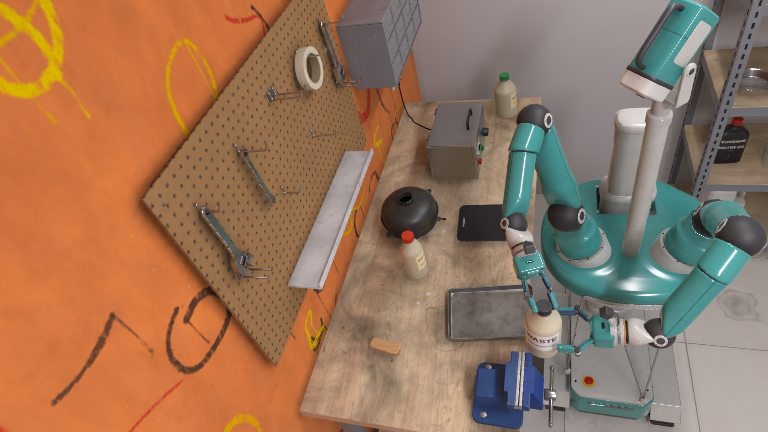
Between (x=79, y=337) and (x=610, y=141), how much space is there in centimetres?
253.5

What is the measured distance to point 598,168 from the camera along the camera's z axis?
9.040 ft

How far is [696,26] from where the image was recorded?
3.320 ft

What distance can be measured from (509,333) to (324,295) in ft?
1.907

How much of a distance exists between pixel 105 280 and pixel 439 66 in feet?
6.709

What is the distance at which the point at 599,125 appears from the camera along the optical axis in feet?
8.373

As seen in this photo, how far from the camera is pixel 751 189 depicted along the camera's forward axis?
83.63 inches

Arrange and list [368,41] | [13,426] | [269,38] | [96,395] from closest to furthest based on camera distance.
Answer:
[13,426] → [96,395] → [269,38] → [368,41]

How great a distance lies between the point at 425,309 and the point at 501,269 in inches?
11.11

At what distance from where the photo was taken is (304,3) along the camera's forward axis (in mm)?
1366

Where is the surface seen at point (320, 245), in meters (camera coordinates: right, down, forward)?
(-0.177, 0.082, 1.397)

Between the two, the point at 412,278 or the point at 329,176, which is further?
the point at 412,278

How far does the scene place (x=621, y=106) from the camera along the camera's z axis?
244.4cm

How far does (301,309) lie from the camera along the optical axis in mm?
1455

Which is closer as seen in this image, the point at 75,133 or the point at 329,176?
the point at 75,133

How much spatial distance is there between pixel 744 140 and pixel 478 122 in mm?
1184

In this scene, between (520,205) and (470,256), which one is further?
(470,256)

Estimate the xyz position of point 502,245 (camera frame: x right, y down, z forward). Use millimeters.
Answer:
(401, 100, 1696)

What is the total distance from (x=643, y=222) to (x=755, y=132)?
133.7 centimetres

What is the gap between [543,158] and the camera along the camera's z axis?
138.3 centimetres

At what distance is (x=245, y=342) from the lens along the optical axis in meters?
1.191

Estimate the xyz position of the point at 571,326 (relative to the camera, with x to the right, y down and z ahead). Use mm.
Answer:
(806, 475, 2152)

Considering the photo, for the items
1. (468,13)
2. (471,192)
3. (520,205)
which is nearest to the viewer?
(520,205)
